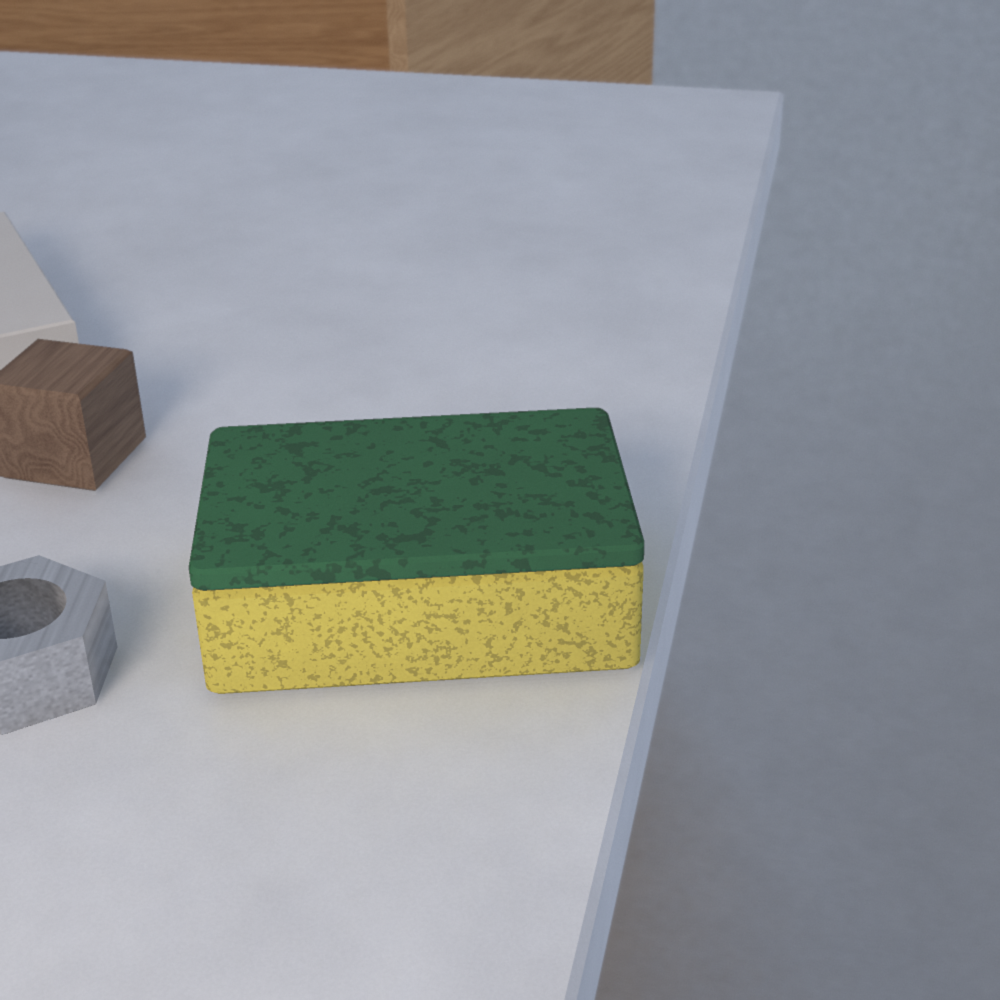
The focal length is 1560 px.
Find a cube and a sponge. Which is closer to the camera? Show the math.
Cube: pixel (68, 413), depth ≈ 43.8 cm
Sponge: pixel (415, 551), depth ≈ 35.7 cm
Comparison: 35.7 < 43.8
Answer: sponge
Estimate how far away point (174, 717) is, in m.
0.366
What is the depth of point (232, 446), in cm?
39.9
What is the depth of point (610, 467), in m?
0.387
